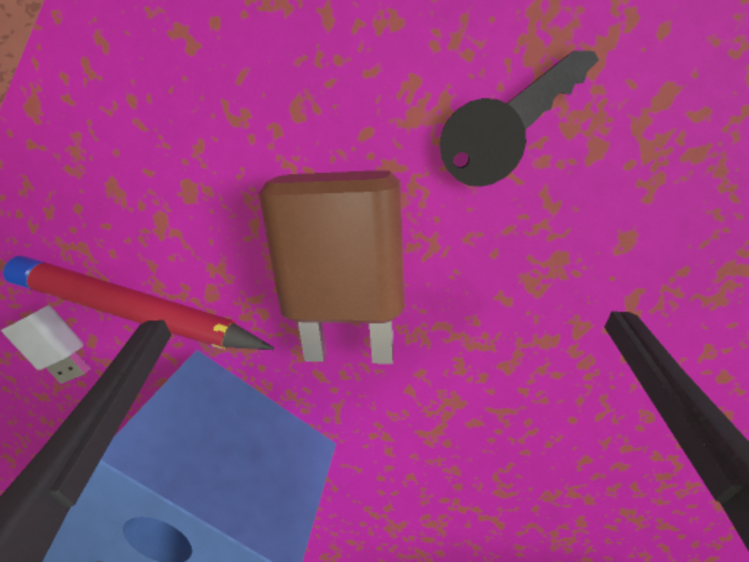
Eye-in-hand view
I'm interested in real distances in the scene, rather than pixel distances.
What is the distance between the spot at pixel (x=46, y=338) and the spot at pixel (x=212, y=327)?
Approximately 6.5 centimetres.
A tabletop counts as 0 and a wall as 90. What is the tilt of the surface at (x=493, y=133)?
Approximately 0 deg.
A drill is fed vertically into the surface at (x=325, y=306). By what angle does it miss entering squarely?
Approximately 0 deg.
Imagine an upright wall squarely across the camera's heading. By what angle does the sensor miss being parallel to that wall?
Approximately 64 deg.
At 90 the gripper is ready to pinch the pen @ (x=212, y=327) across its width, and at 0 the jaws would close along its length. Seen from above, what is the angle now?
Approximately 17 deg.
